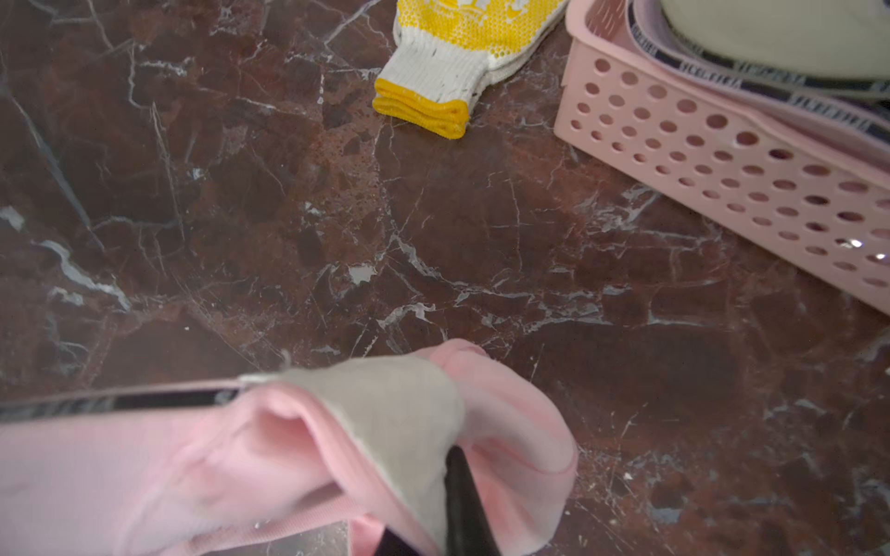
The pink basket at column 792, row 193 is to the right of the end effector, true?
[a] No
[b] Yes
Answer: b
From the camera's perspective on the wrist, up or down to point at the yellow glove?
[a] down
[b] up
Answer: b
Identify whether the yellow glove is left or right of the gripper in the image.
[a] right
[b] left
Answer: a
In the end effector's frame, where vertically is the pink basket compared with the gripper's line of pointing?
[a] 0.054 m down
[b] 0.054 m up
Answer: b
